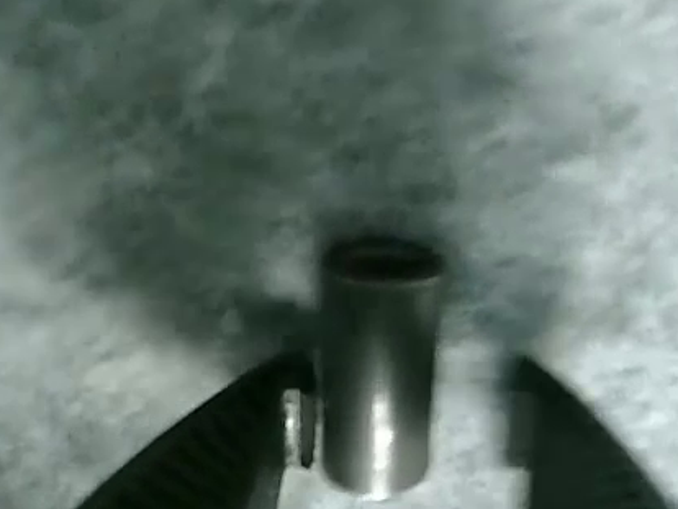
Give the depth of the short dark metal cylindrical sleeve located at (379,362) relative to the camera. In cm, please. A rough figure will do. 10 cm.
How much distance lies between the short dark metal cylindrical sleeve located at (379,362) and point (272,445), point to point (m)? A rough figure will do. 0.02 m.
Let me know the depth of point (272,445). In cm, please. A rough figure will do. 10 cm.
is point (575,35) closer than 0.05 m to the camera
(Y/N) N.
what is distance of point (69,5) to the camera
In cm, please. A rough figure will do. 10 cm.
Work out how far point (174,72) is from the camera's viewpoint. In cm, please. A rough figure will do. 10 cm.
